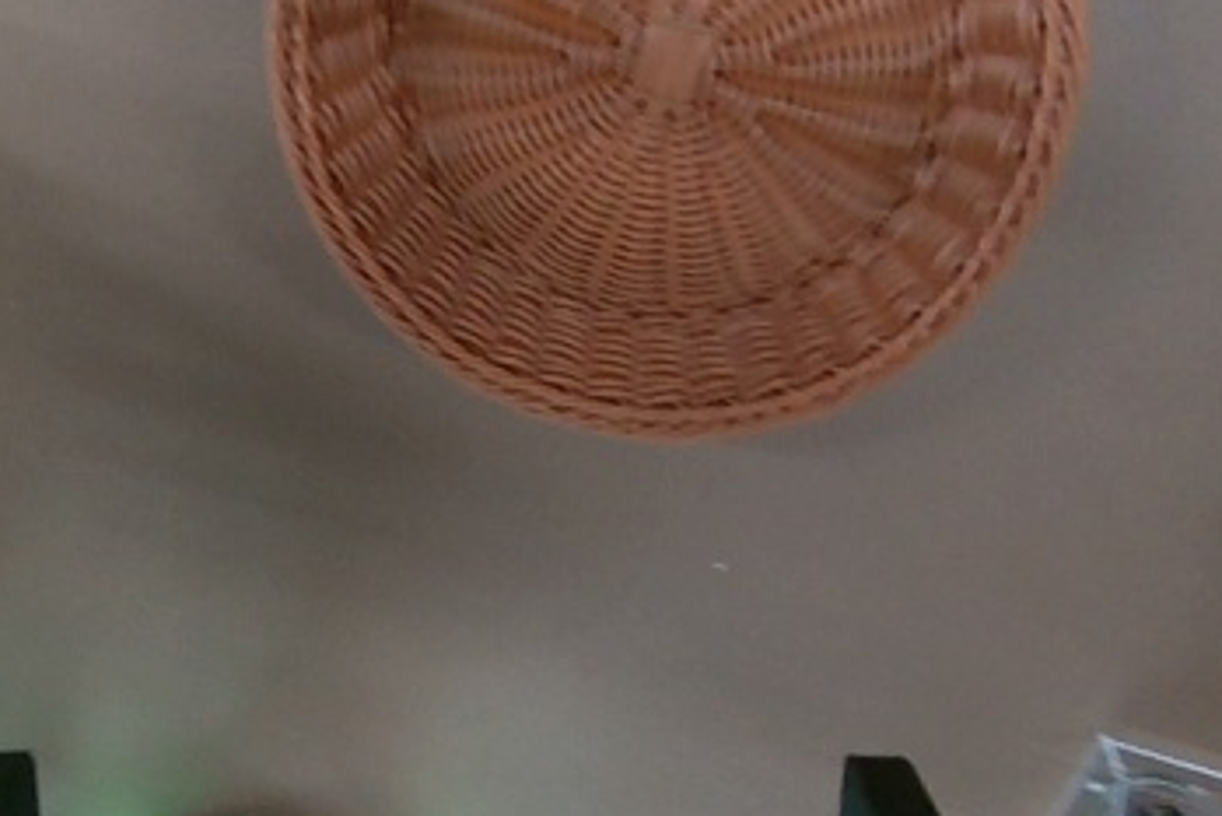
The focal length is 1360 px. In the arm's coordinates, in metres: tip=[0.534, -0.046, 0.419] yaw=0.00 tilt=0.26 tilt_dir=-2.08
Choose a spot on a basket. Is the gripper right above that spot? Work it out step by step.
Basket: pixel (677, 5)
Spot straight below the gripper: (643, 79)
Gap right in the picture ≈ 0.013 m
Gap up in the picture ≈ 0.029 m
Picture right, in the arm's axes = (cos(yaw), sin(yaw)) = (cos(0.00), sin(0.00)) = (1.000, 0.000)
Picture up, in the arm's axes = (-sin(yaw), cos(yaw)) = (0.000, 1.000)
Move = gap right · picture right + gap up · picture up = 0.013 · (1.000, 0.000) + 0.029 · (0.000, 1.000) = (0.013, 0.029) m
Target = tip + move = (0.534, -0.046) + (0.013, 0.029) = (0.547, -0.017) m
Distance to move = √(0.013² + 0.029²) = 0.032 m
Lined up (within 0.02 m)? 0.032 ≥ 0.02, so no
